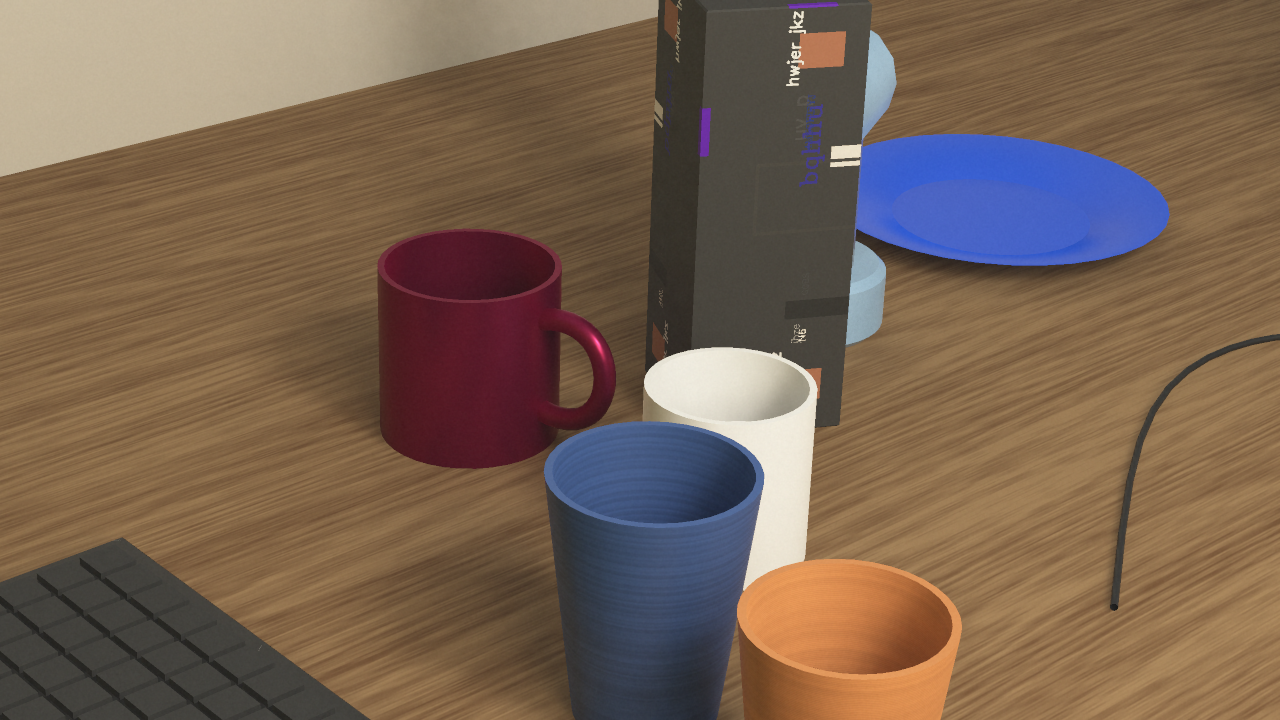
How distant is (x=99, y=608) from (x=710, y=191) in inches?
12.38

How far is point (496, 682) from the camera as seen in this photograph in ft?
2.925

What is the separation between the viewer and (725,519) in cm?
80.9

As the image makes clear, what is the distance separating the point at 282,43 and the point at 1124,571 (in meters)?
0.677

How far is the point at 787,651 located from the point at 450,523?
0.806ft

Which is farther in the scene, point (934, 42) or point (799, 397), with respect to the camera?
point (934, 42)

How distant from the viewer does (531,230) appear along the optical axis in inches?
50.68

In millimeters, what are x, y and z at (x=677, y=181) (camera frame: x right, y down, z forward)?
(17, -80, 1049)

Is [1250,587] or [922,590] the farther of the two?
[1250,587]

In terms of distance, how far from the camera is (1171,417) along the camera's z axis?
1109mm

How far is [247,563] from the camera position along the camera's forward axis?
0.964 metres

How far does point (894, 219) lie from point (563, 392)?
279 millimetres

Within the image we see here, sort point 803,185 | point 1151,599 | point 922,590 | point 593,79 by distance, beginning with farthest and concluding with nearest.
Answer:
point 593,79 → point 803,185 → point 1151,599 → point 922,590

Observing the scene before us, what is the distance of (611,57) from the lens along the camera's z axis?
1.555 metres

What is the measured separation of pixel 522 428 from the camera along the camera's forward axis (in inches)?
41.06

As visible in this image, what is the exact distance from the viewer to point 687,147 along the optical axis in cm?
102.9

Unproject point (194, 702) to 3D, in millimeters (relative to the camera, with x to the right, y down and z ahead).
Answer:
(-161, 124, 848)
